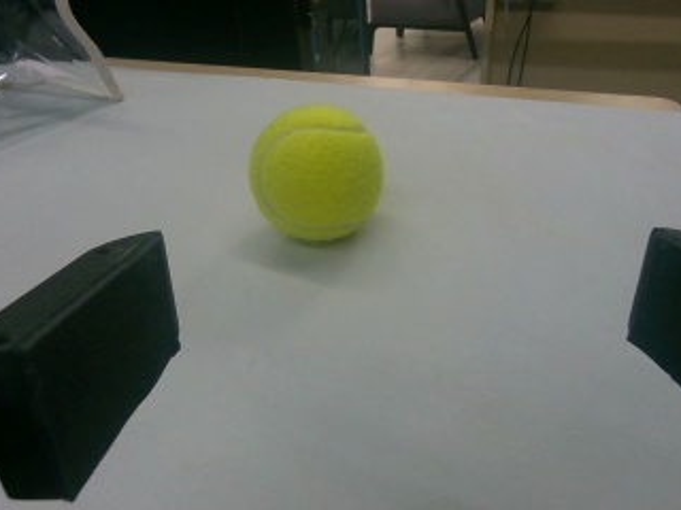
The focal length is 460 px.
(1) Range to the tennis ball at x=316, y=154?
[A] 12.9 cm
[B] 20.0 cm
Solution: [B] 20.0 cm
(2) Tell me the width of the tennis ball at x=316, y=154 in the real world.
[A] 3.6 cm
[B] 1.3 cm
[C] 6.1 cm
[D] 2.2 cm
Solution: [C] 6.1 cm
